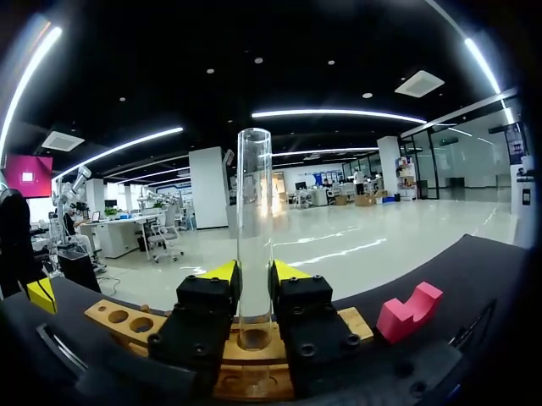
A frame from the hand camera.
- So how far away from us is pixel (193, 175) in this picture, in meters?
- 4.93 m.
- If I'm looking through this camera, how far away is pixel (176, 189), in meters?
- 5.27 m.
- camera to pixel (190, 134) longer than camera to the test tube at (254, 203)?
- Yes.
